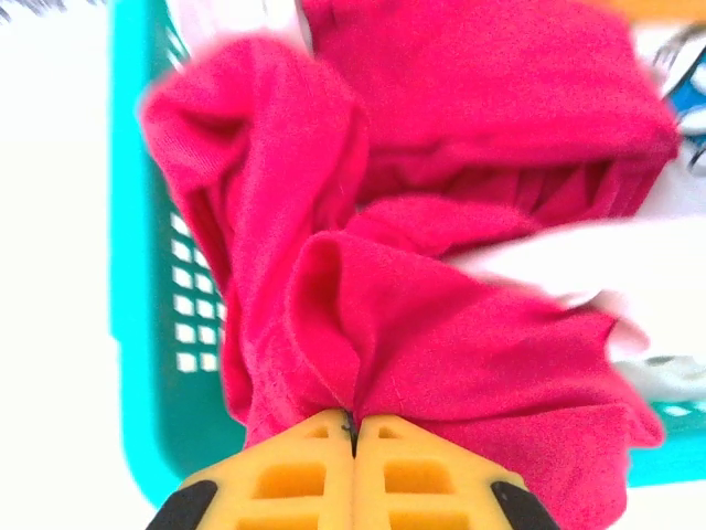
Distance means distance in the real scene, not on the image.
As the crow flies, point (20, 112) to point (77, 401) is 20 cm.
Between point (172, 275) and point (259, 142), the distance is 6 cm.
From the camera's viewpoint, the closer of point (464, 349) and point (20, 112) is point (464, 349).
Relative to point (464, 494), point (333, 116) is further back by 7 cm.
The distance from the camera to point (172, 275) is 16 cm.
Measured from the camera, point (77, 401) is 24 cm away.
Point (259, 142) has a depth from the camera of 13 cm.
The distance of point (333, 116) from point (464, 494) is about 11 cm.
